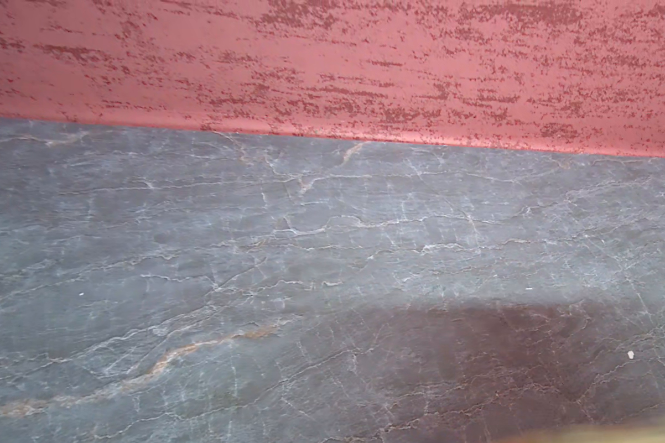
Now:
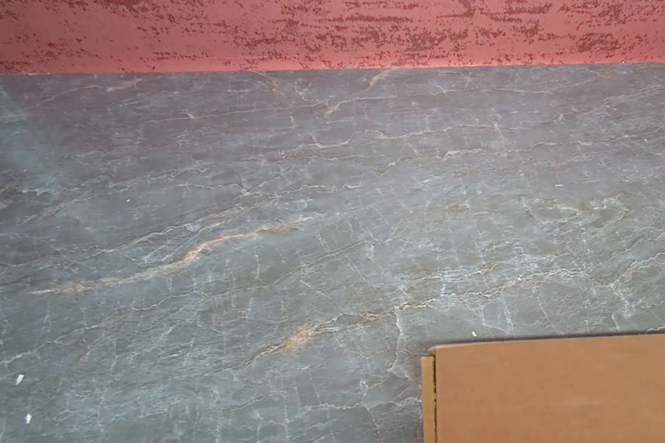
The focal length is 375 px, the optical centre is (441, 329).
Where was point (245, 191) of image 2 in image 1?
[217, 286]
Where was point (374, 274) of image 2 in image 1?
[358, 391]
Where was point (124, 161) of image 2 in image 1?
[73, 241]
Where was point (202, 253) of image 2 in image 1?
[172, 363]
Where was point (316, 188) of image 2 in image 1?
[293, 285]
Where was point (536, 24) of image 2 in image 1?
[505, 111]
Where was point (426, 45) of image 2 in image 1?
[399, 119]
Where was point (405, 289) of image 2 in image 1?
[389, 408]
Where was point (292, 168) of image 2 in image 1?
[267, 258]
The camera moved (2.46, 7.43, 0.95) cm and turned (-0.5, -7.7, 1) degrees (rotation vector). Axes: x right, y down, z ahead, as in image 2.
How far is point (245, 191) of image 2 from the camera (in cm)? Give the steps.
Match in image 1: (217, 286)
Lens distortion: small, but non-square pixels can throw off triangulation
Depth ≈ 30.8 cm
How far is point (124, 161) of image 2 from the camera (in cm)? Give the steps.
Match in image 1: (73, 241)
Lens distortion: small, but non-square pixels can throw off triangulation
Depth ≈ 33.0 cm
